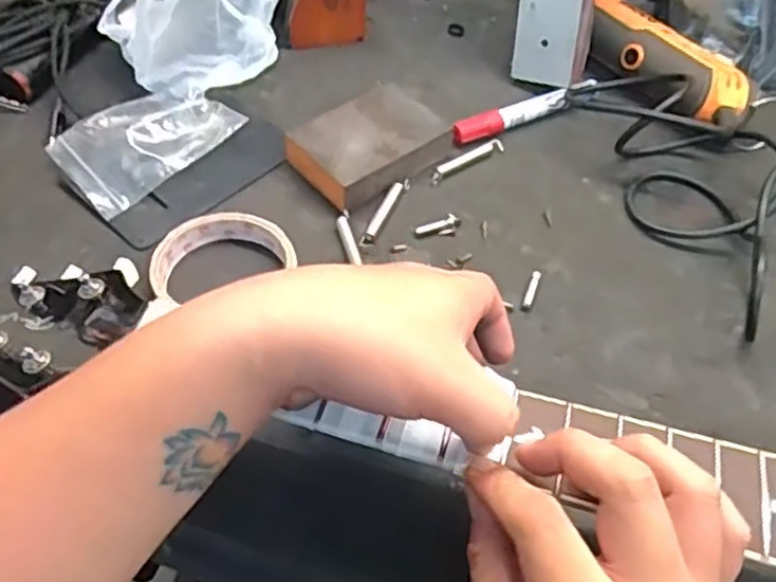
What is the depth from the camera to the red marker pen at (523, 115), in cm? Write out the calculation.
Opposite edges: (453, 132), (595, 84)
Actual size across the view ≈ 11.5 cm
Size in the image = sqrt((595 - 453)^2 + (132 - 84)^2) = 150 px
Focal length ≈ 740 px
Distance = focal length * actual size / size in the image = 740 * 11.5 / 150 = 56.7 cm
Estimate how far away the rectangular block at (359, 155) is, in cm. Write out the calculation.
Opposite edges: (305, 180), (431, 110)
Actual size across the view ≈ 10.3 cm
Size in the image = sqrt((431 - 305)^2 + (180 - 110)^2) = 144 px
Distance = focal length * actual size / size in the image = 740 * 10.3 / 144 = 52.9 cm
